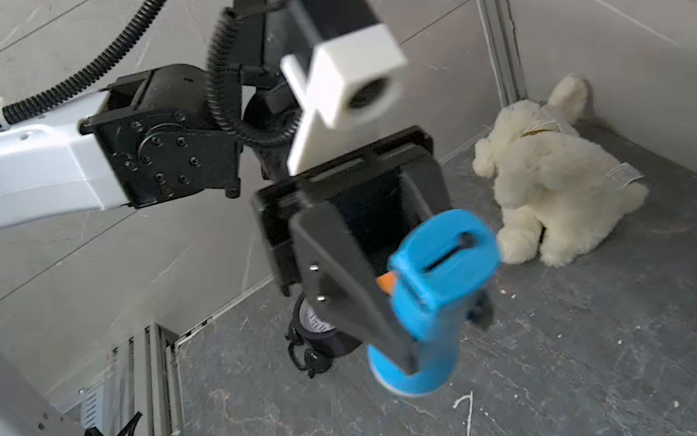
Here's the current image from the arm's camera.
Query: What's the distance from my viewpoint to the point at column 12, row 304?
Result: 761 mm
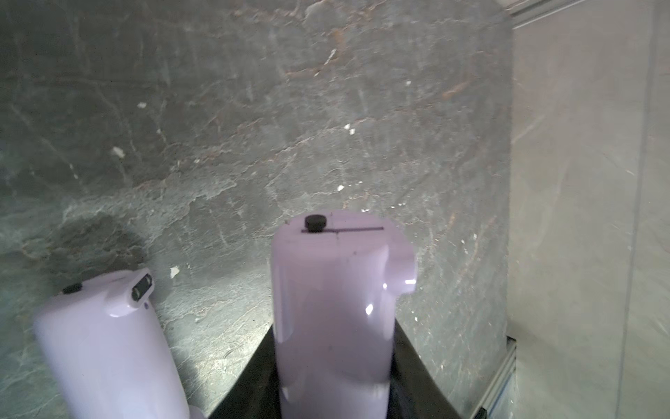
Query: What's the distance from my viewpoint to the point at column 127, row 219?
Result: 126 mm
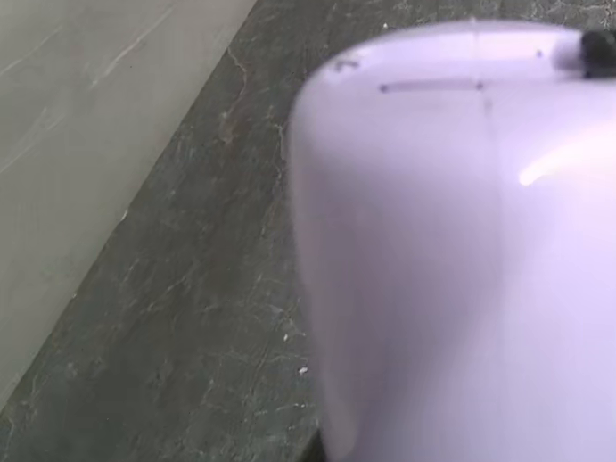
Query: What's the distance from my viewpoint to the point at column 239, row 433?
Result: 458 mm
